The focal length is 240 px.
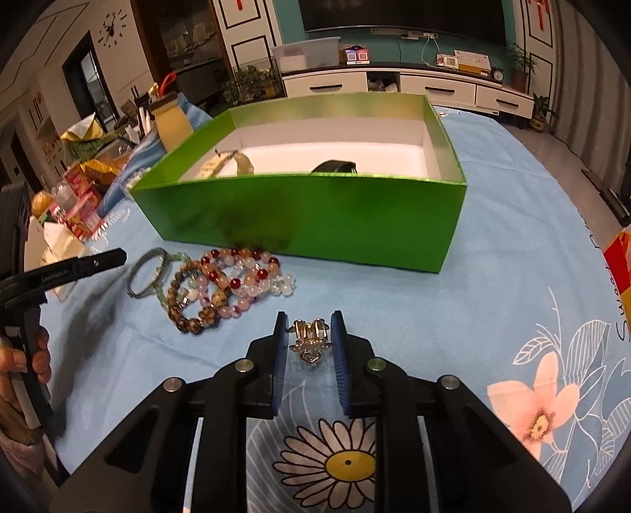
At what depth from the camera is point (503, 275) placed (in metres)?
0.140

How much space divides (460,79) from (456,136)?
1603 millimetres

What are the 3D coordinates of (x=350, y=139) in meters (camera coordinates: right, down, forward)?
(0.051, -0.155, 0.293)

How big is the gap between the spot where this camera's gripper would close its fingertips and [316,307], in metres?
0.026

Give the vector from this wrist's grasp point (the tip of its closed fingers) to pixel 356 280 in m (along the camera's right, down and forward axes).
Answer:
(0.029, -0.020, 0.034)

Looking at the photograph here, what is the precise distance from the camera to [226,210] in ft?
0.539

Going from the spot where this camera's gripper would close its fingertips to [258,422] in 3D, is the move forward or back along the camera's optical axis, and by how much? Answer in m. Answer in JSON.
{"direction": "back", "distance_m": 0.018}

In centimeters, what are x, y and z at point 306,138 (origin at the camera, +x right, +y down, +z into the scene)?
(-0.7, -16.4, 30.8)

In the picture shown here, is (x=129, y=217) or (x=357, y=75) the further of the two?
(x=357, y=75)

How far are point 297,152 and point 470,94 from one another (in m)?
1.814

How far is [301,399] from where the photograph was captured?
11.8cm

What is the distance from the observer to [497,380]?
0.320 ft

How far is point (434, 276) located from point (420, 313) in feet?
0.099

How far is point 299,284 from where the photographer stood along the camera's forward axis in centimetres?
16.9

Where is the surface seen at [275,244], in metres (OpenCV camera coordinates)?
(-0.027, -0.009, 0.180)

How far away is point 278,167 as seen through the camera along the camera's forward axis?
28.2 centimetres

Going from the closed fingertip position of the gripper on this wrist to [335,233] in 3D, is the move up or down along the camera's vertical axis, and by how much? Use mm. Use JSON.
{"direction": "up", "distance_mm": 52}

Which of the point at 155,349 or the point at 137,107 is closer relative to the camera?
the point at 155,349

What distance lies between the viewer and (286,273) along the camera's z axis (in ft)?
0.569

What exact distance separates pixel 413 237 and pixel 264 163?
23.1 centimetres

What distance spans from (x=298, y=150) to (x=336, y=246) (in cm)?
20.0

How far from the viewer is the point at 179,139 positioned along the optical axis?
15.06 inches

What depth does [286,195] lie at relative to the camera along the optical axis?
138mm

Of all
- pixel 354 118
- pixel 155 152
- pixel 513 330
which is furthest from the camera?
pixel 155 152

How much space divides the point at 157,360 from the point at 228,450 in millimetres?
145

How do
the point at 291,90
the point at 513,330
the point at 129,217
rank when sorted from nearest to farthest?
the point at 513,330, the point at 129,217, the point at 291,90

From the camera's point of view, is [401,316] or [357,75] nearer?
[401,316]
